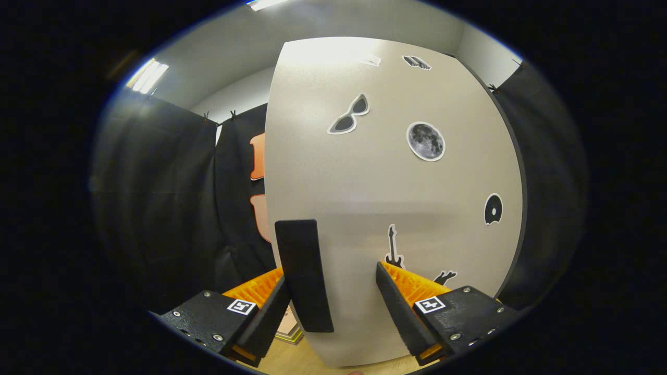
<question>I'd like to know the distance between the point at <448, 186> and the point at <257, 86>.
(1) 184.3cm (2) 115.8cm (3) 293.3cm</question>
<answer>(1)</answer>
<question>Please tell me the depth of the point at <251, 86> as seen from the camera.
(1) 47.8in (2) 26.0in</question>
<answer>(1)</answer>
